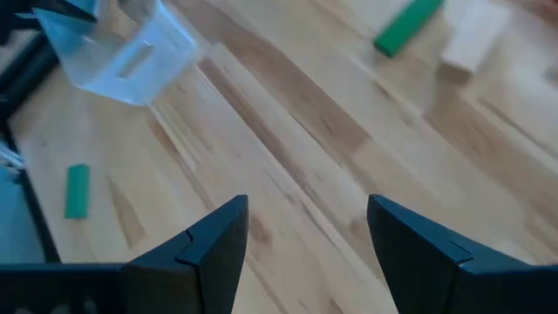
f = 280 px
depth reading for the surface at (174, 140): 362 millimeters
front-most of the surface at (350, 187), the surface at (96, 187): the surface at (350, 187)
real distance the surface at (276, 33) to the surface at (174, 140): 186 millimeters
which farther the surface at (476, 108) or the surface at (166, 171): the surface at (166, 171)
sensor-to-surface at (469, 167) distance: 249 millimeters
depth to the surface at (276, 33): 345 millimeters
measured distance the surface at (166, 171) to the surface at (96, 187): 121 millimeters
